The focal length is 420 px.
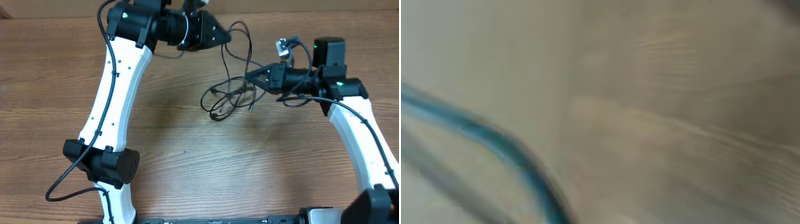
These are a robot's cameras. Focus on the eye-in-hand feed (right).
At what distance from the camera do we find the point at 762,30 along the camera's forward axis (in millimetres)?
436

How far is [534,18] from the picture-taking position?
3.200 feet

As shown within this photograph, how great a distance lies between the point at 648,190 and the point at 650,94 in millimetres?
144

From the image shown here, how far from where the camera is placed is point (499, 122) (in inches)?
38.08

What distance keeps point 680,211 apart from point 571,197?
0.40 metres

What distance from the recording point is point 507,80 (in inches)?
38.01

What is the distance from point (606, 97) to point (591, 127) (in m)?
0.08

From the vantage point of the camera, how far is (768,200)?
383 mm

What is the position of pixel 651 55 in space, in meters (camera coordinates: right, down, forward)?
(0.079, -0.086, 0.650)

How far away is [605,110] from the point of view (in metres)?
0.78

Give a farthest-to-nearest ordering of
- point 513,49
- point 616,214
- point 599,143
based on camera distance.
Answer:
point 513,49 > point 599,143 > point 616,214

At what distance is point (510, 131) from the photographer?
97.8 cm

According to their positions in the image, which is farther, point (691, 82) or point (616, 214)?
point (616, 214)

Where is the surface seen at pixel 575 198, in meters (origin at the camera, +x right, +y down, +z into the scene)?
(-0.050, 0.177, 0.850)

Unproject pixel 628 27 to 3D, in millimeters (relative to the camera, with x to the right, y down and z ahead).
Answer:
(50, -146, 751)

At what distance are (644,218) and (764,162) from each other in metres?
0.24

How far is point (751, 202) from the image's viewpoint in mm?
402

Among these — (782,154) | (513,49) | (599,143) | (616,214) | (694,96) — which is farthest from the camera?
(513,49)

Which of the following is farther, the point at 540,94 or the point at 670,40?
the point at 540,94

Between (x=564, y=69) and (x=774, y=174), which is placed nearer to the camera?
(x=774, y=174)

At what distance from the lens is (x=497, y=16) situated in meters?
0.94

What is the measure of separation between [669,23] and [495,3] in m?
0.47

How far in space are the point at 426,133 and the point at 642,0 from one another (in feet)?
1.76
